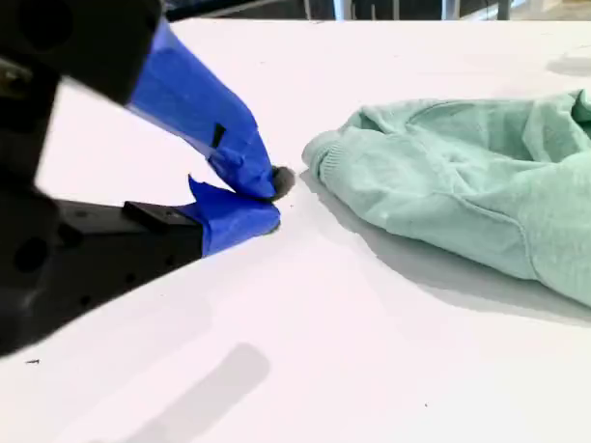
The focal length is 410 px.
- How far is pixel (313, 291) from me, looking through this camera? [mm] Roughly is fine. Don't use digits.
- One hundred sixty-five millimetres.
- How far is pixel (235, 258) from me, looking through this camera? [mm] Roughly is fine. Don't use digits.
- One hundred ninety-three millimetres.
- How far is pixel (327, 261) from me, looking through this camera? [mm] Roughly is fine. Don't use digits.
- One hundred eighty millimetres.
